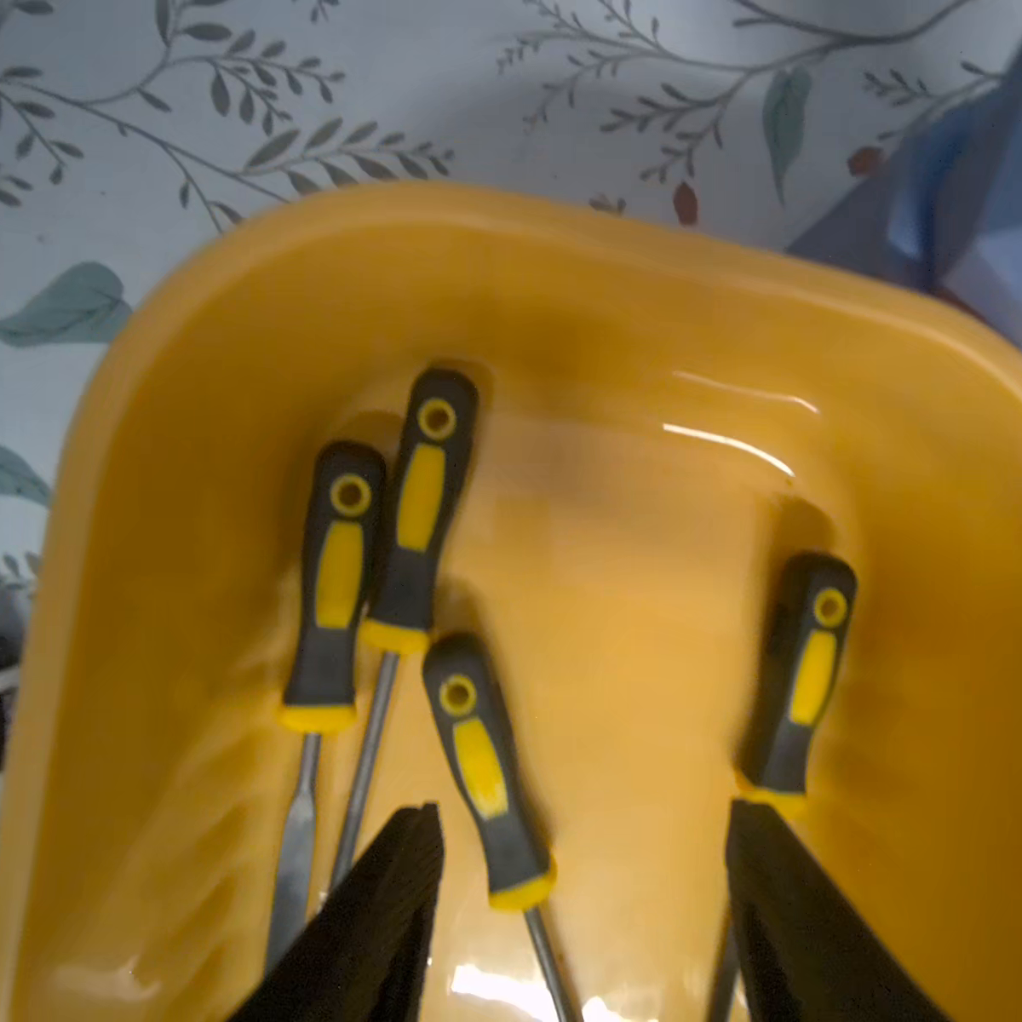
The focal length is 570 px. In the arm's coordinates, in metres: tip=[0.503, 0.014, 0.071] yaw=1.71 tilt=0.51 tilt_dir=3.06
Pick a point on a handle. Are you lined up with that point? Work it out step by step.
Handle: pixel (466, 697)
Spot straight below the gripper: (551, 727)
Offset right in the picture ≈ -0.021 m
Offset up in the picture ≈ 0.011 m
Picture right, in the arm's axes = (cos(yaw), sin(yaw)) = (cos(1.71), sin(1.71)) = (-0.139, 0.990)
Picture up, in the arm's axes = (-sin(yaw), cos(yaw)) = (-0.990, -0.139)
Move = offset right × picture right + offset up × picture up = -0.021 × (-0.139, 0.990) + 0.011 × (-0.990, -0.139) = (-0.008, -0.022) m
Target = tip + move = (0.503, 0.014) + (-0.008, -0.022) = (0.495, -0.008) m
Distance to move = √((-0.008)² + (-0.022)²) = 0.023 m
Lined up (within 0.02 m)? 0.023 ≥ 0.02, so no
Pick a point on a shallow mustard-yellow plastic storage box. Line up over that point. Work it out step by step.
Shallow mustard-yellow plastic storage box: pixel (738, 406)
Spot straight below the gripper: (551, 727)
Offset right in the picture ≈ 0.046 m
Offset up in the picture ≈ 0.074 m
Picture right, in the arm's axes = (cos(yaw), sin(yaw)) = (cos(1.71), sin(1.71)) = (-0.139, 0.990)
Picture up, in the arm's axes = (-sin(yaw), cos(yaw)) = (-0.990, -0.139)
Move = offset right × picture right + offset up × picture up = 0.046 × (-0.139, 0.990) + 0.074 × (-0.990, -0.139) = (-0.080, 0.035) m
Target = tip + move = (0.503, 0.014) + (-0.080, 0.035) = (0.423, 0.049) m
Distance to move = √((-0.080)² + 0.035²) = 0.087 m
Already lined up (within 0.02 m)? 0.087 ≥ 0.02, so no
